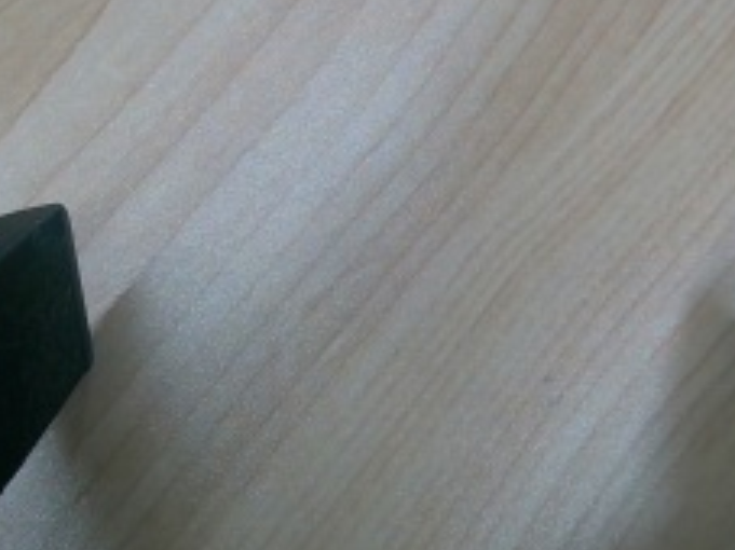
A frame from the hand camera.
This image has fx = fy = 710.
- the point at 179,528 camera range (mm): 89
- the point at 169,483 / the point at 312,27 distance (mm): 74
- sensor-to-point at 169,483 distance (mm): 91
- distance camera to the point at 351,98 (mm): 110
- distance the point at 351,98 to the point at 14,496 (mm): 73
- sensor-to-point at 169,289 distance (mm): 100
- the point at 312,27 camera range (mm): 115
